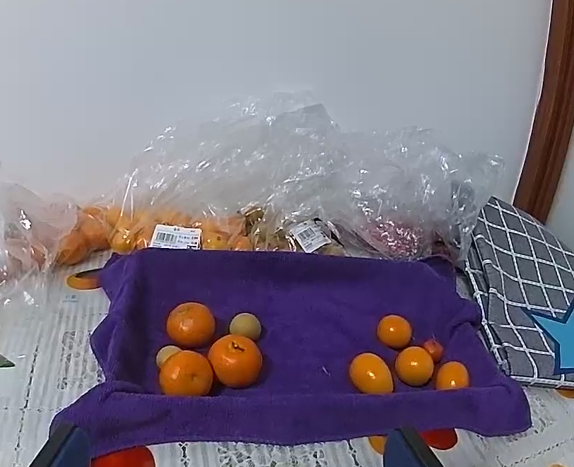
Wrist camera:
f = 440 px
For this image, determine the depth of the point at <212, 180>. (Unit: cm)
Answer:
It's about 53.8 cm away.
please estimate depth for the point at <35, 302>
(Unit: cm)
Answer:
Close to 38.4 cm.
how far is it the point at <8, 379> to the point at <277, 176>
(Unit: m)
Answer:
Just about 0.392 m.
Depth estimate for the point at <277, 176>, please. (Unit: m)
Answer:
0.557 m from the camera.
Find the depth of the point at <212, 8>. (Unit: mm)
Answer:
About 501 mm from the camera.
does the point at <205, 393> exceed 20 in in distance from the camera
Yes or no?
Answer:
no
